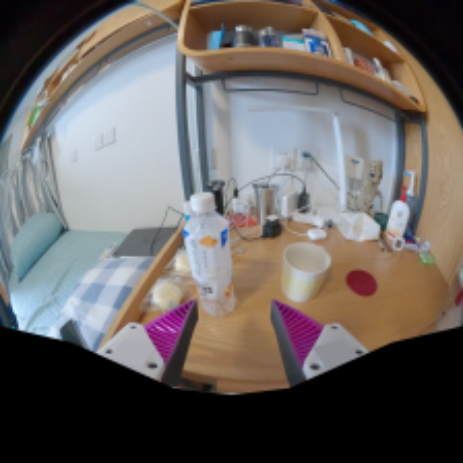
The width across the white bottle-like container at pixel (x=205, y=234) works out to 5.5 cm.
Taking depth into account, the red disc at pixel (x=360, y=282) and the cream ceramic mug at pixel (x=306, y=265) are 14.4 cm apart.
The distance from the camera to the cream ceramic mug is 34.2 cm.
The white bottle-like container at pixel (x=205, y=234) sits 20.1 cm from the camera.
